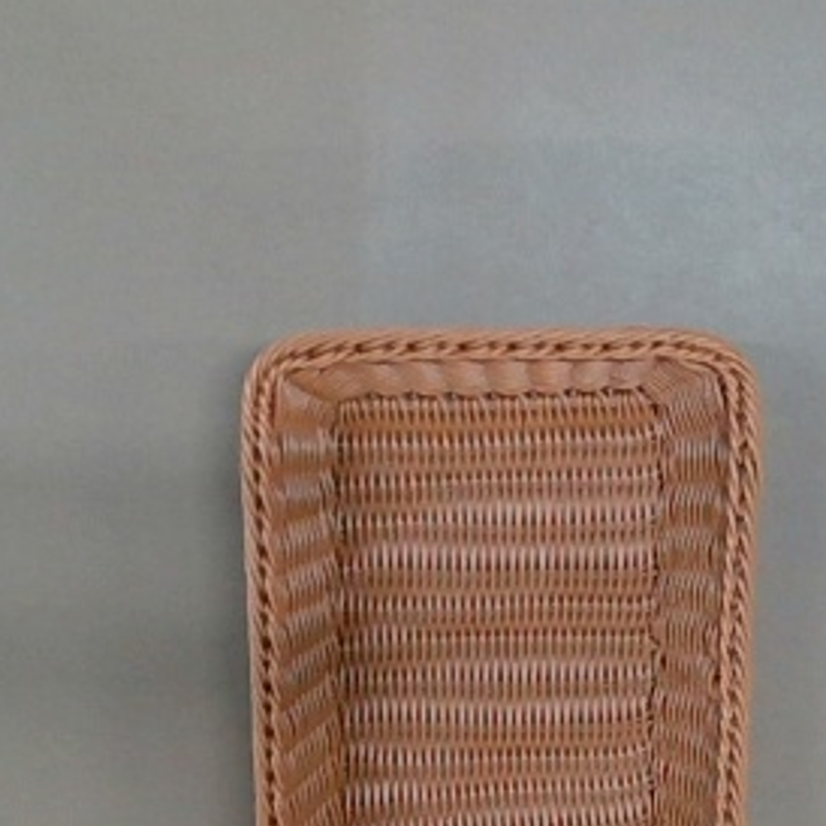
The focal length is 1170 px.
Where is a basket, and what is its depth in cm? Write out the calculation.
Pixel: (501, 667)
Edge pixels: (251, 664), (746, 664)
Size in pixels = 746 - 251 = 495 px
Actual size ≈ 24.2 cm
Depth = focal length · actual size / size in pixels = 1170 · 24.2 / 495 = 57.2 cm
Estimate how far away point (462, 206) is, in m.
0.592
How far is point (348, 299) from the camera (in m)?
0.599
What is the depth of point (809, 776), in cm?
64.9
